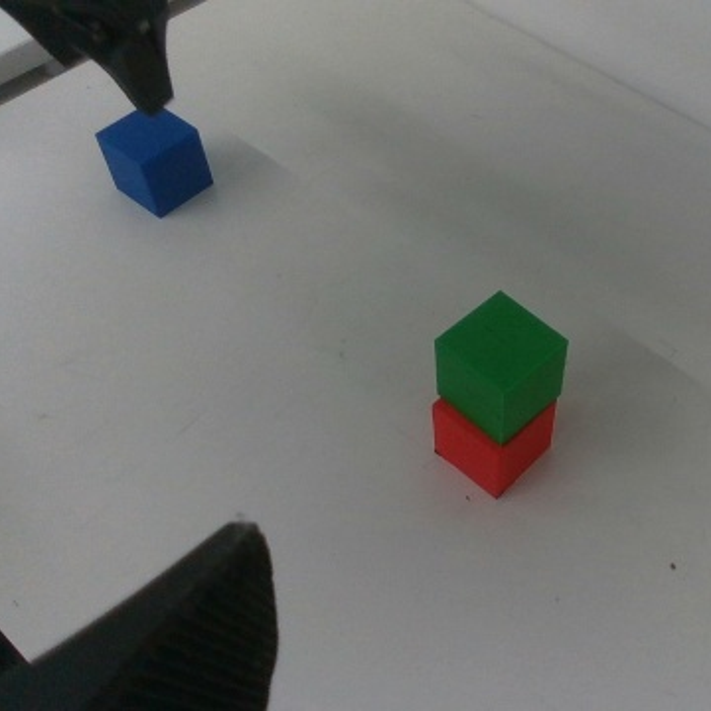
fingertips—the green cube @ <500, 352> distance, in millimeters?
336 mm.
